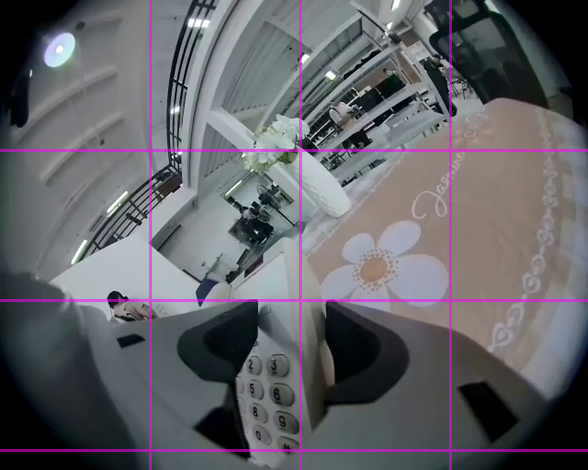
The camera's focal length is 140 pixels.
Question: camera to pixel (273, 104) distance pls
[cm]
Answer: approx. 132 centimeters

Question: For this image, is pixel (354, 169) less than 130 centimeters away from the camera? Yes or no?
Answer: no

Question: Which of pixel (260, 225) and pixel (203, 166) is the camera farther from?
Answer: pixel (260, 225)

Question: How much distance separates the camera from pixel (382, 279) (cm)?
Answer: approx. 15 centimeters

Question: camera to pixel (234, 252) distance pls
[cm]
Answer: approx. 494 centimeters

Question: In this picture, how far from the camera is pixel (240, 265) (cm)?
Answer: approx. 475 centimeters

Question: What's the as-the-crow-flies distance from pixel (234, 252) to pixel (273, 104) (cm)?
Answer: approx. 469 centimeters

